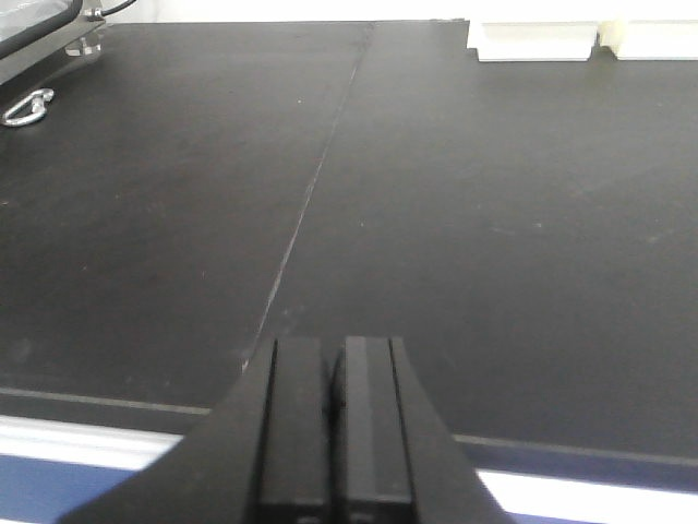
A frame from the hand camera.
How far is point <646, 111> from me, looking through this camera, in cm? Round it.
~52 cm.

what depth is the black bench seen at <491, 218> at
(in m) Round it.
~0.39 m.

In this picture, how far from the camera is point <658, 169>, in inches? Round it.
~17 in.

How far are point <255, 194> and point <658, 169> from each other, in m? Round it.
~0.32 m.

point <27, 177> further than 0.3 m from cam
Yes.

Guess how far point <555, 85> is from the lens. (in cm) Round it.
~58 cm.

